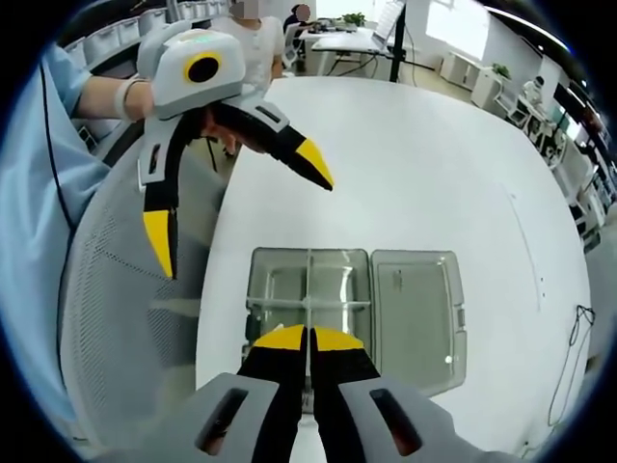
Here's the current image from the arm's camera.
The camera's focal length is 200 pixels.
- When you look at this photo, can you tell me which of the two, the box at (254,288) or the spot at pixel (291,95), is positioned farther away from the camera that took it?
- The spot at pixel (291,95).
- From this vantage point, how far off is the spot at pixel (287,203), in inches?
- ~11.1 in.
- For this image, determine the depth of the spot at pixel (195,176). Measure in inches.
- ~10.2 in.
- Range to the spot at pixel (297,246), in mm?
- ~252 mm.
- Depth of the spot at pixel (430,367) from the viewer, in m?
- ~0.153 m.
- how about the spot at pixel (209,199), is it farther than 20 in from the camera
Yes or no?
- No.
